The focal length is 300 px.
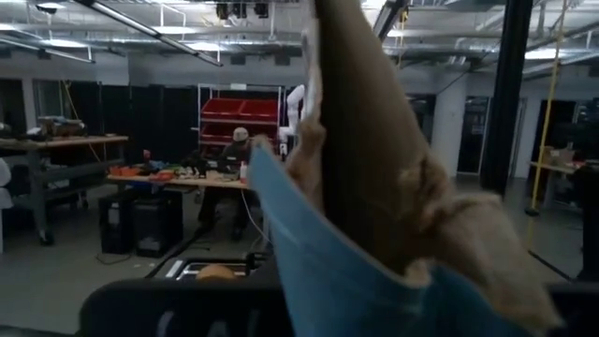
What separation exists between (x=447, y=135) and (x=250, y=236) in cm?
360.1

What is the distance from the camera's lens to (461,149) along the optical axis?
4848 mm

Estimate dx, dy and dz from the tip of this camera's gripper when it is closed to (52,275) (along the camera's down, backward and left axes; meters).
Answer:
(0.803, -2.251, 1.966)

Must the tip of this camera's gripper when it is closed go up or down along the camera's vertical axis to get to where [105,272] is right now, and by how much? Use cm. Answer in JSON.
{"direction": "down", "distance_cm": 80.9}

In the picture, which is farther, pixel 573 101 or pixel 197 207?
pixel 573 101

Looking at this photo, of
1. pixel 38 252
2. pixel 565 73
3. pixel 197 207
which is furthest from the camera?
pixel 565 73

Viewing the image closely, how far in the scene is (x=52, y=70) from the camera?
4.63m

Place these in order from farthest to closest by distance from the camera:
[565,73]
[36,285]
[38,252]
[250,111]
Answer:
[565,73] → [250,111] → [38,252] → [36,285]

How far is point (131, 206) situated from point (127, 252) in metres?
0.44

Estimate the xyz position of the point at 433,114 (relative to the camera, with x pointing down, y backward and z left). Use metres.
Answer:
(-0.919, -4.906, -2.149)

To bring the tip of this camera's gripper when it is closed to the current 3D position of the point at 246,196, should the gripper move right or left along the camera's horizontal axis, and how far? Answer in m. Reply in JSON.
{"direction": "left", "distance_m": 0.569}

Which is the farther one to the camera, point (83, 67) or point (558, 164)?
point (83, 67)

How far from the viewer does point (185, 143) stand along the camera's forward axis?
413.0cm

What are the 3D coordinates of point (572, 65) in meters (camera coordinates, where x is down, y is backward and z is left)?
(-1.567, -4.470, -4.032)

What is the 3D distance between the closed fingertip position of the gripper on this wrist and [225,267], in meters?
0.56

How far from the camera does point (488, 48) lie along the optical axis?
4379mm

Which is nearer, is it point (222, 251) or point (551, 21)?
point (222, 251)

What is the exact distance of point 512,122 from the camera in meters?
0.60

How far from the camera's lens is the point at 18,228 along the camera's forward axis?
305.9 centimetres

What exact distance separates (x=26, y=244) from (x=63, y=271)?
800mm

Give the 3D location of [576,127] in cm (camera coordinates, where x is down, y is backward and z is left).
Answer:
(-65.4, -451.5, -413.2)

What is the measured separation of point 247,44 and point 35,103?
3283 millimetres

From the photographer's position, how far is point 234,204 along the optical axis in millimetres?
3232

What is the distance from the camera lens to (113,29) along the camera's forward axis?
448.3 centimetres

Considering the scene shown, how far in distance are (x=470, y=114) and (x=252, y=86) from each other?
3.43 metres

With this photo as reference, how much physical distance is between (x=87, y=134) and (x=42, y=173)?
0.77m

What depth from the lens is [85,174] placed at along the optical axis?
3324 mm
